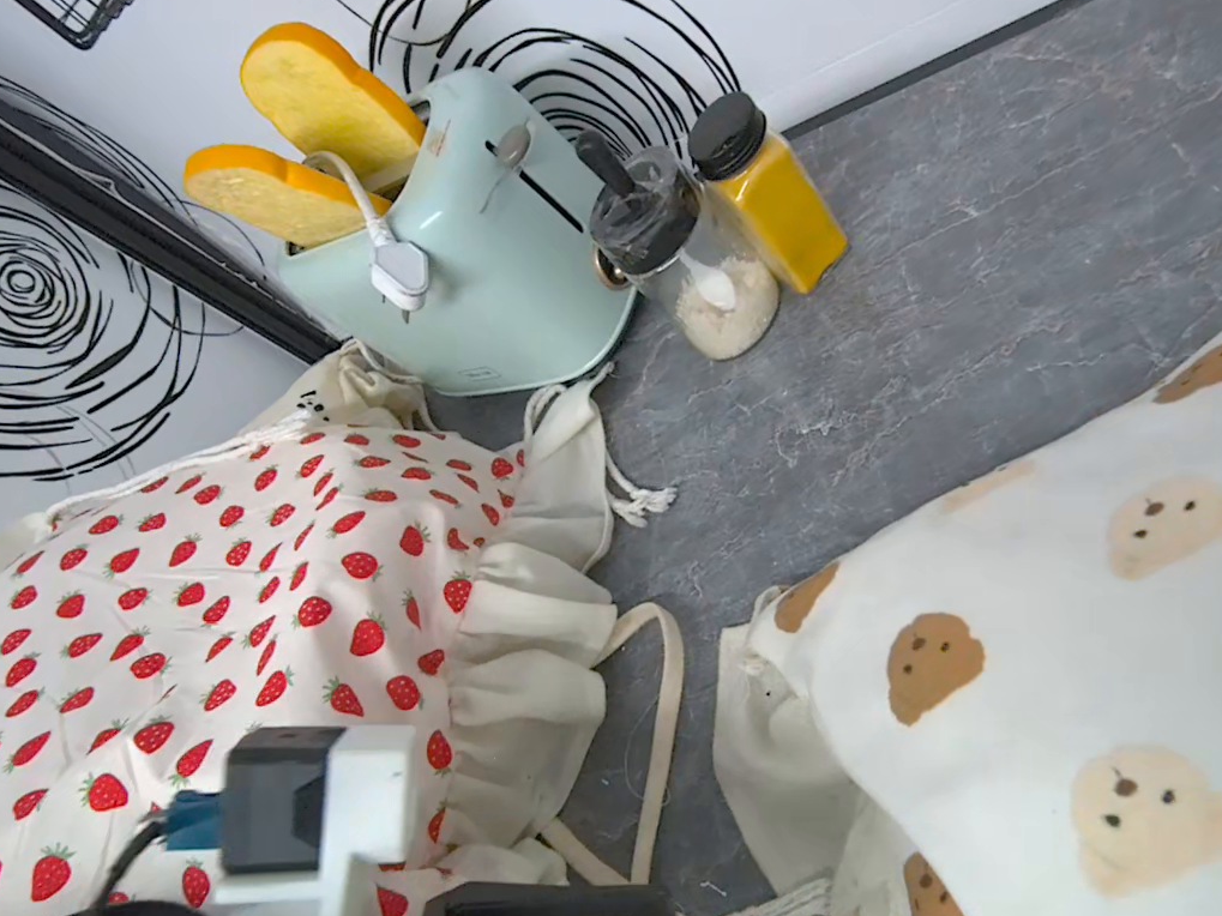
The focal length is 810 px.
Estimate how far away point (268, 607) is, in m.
0.41
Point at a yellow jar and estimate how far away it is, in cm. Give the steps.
Location: (747, 166)
Endpoints: (704, 111), (825, 270)
Span in the image = sqrt((825 - 704)**2 + (270 - 111)**2) = 200 px
True span ~ 10.8 cm
Distance from the camera = focal length * true span / span in the image = 810 * 10.8 / 200 = 43.7 cm
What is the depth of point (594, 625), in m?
0.47
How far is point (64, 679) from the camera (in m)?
0.42
